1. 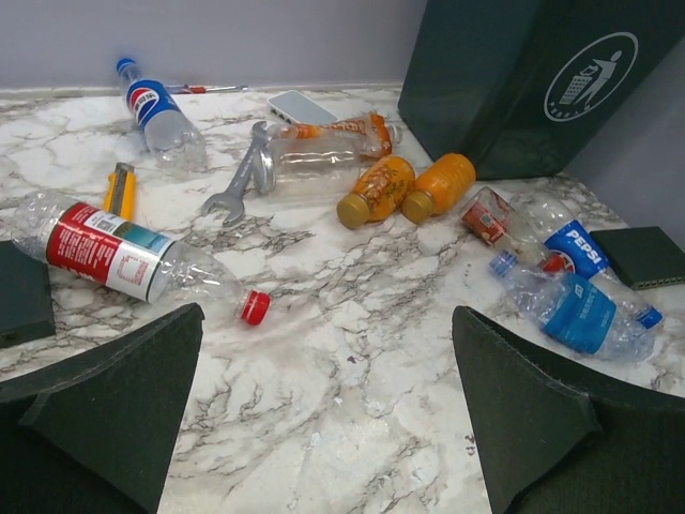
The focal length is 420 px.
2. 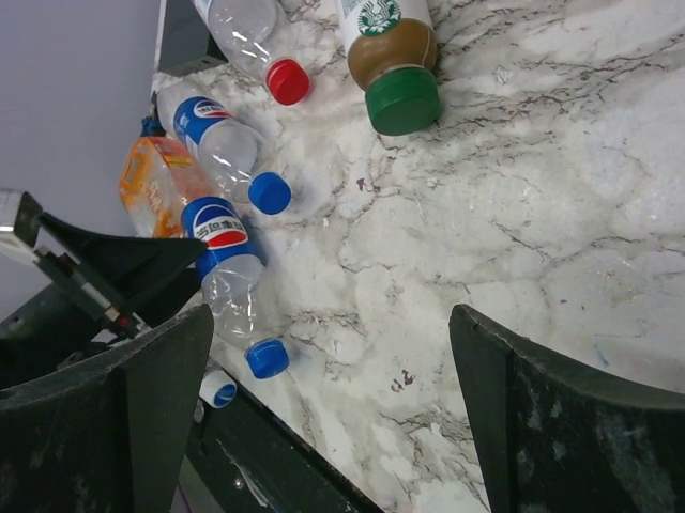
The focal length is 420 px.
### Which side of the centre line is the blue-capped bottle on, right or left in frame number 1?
left

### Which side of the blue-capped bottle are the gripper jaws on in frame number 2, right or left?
right

